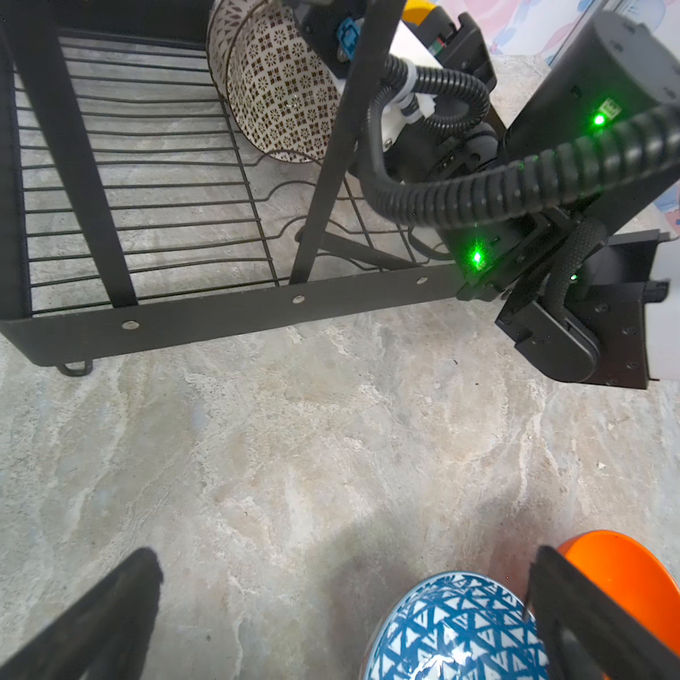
Imagine someone sliding the blue bowl at (458, 629) over to the orange bowl at (616, 562). Right or left, in the image?
right
Does forward motion of 6 in put the gripper's fingertips on the near side of the point level with the blue bowl at (458, 629)? Answer yes or no.
no
If the gripper moves 6 in straight forward, do its fingertips undershoot the position level with the orange bowl at (616, 562)? Answer yes or no.
no
